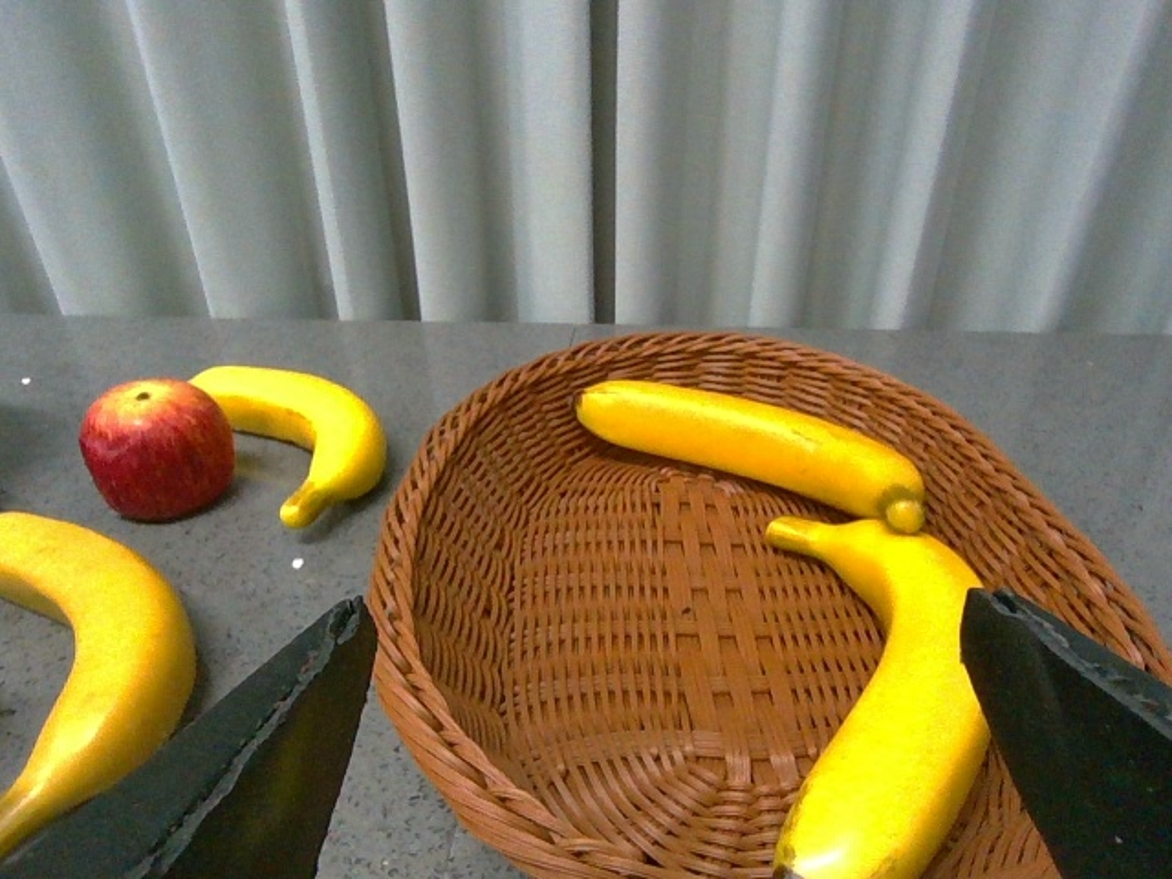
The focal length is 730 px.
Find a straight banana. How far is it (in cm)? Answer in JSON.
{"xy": [749, 445], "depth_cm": 36.7}
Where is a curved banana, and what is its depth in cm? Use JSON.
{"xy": [900, 716], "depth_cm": 21.2}
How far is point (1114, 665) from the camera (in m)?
0.083
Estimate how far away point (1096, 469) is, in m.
0.422
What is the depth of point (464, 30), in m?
0.547
